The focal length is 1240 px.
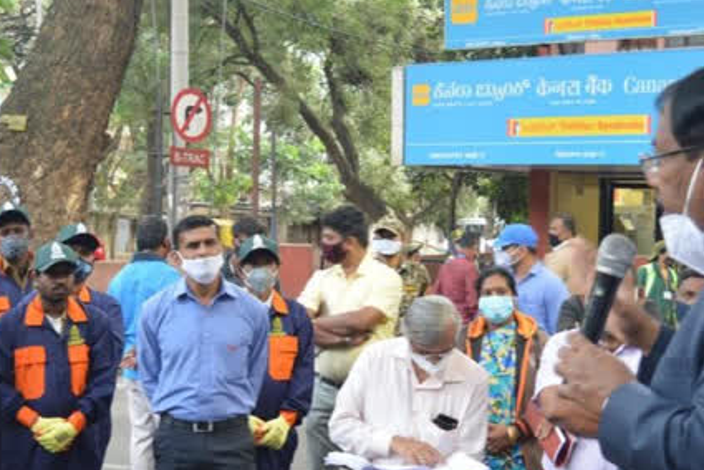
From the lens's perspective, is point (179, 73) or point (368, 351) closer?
point (368, 351)

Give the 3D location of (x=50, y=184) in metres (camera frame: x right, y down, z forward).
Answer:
(-2.05, -0.34, 8.43)

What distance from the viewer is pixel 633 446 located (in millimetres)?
2333

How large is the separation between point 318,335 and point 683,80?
5.37m

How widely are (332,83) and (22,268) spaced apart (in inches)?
867

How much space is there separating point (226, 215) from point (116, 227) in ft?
63.0

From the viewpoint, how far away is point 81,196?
28.4 ft

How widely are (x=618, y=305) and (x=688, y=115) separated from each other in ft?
2.93

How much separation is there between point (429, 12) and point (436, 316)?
77.7ft

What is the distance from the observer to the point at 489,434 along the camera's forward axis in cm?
605

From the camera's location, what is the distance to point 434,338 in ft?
17.2

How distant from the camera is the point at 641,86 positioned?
59.2 feet

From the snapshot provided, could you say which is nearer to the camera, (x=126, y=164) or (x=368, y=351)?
(x=368, y=351)

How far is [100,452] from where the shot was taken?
682 centimetres

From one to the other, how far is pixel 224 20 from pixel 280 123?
642 centimetres

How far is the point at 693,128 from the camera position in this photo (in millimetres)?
2477

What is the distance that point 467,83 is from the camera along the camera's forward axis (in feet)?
65.5

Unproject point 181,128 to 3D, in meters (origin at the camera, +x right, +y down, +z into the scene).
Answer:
(-1.98, -1.24, 14.41)

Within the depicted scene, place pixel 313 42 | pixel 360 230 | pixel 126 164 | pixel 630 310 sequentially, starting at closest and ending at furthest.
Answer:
pixel 630 310, pixel 360 230, pixel 313 42, pixel 126 164

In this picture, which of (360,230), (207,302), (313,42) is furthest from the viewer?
(313,42)

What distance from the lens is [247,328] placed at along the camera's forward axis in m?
6.20

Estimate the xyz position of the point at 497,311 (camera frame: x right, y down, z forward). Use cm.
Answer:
(76, 40, 648)

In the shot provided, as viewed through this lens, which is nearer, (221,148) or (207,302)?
(207,302)
